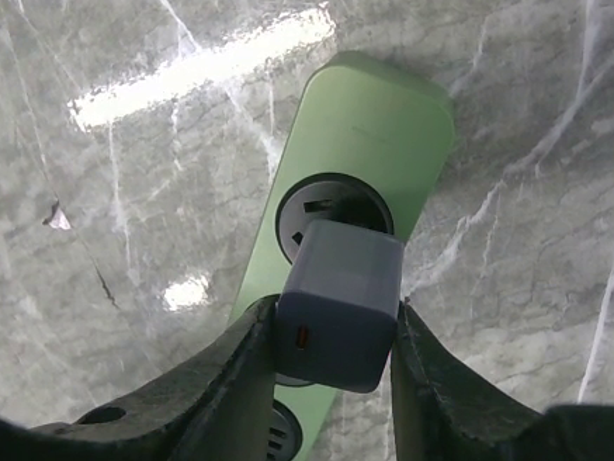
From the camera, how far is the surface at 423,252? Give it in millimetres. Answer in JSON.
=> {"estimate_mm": 199}
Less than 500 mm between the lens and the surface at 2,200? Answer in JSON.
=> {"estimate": true}
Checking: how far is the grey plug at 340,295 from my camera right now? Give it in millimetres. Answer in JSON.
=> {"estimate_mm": 127}
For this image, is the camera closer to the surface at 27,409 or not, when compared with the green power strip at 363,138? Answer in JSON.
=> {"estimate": false}
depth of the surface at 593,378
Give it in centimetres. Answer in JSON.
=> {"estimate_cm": 20.5}
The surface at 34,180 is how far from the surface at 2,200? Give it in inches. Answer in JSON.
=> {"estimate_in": 0.7}
